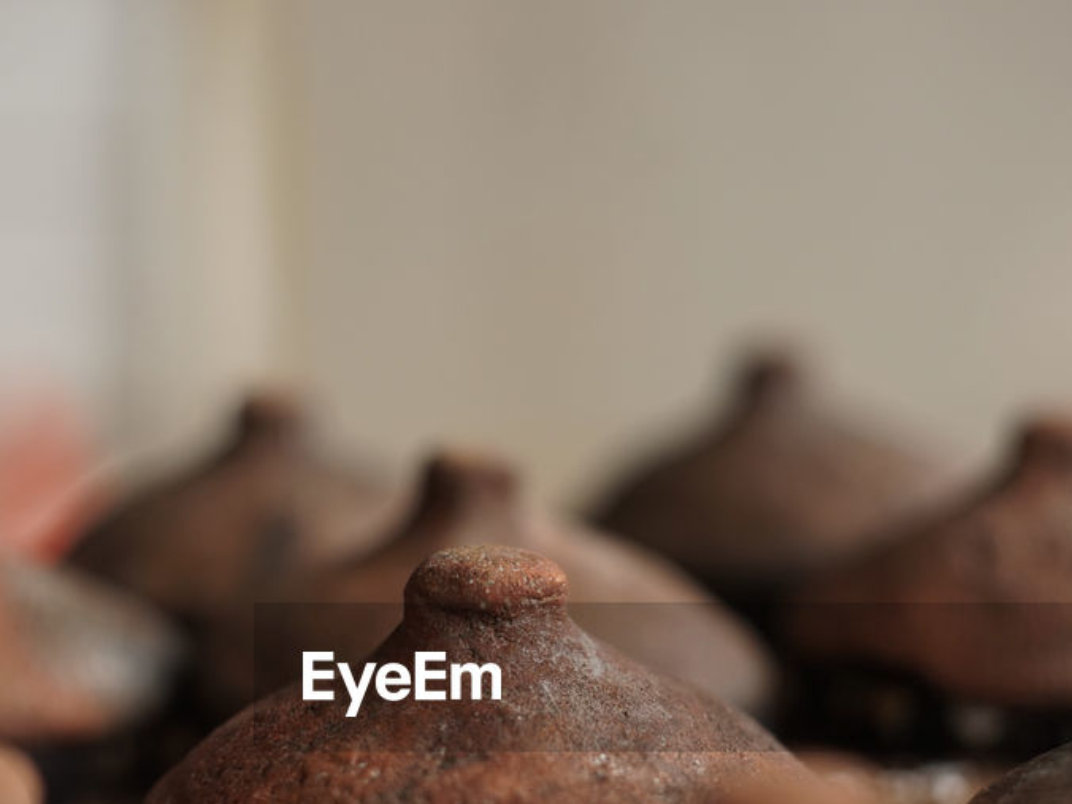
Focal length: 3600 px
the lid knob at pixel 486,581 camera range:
97.8 centimetres.
